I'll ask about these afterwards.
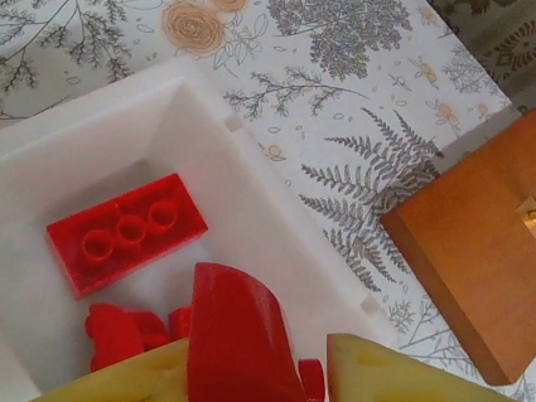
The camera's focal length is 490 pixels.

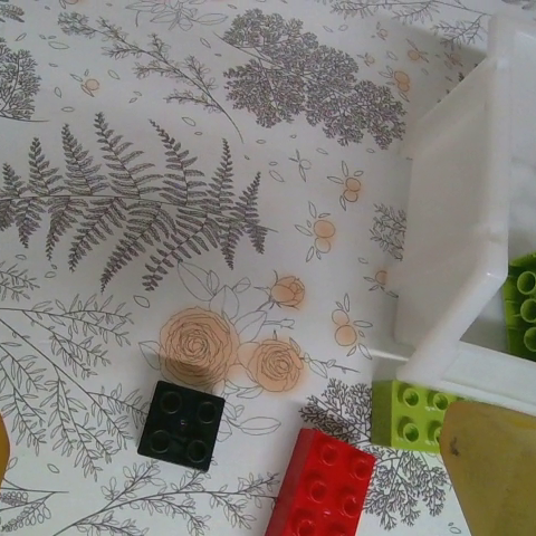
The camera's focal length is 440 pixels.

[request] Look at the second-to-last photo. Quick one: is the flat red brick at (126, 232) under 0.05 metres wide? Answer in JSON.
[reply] {"value": true}
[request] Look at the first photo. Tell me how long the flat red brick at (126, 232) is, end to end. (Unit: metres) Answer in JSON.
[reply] {"value_m": 0.064}
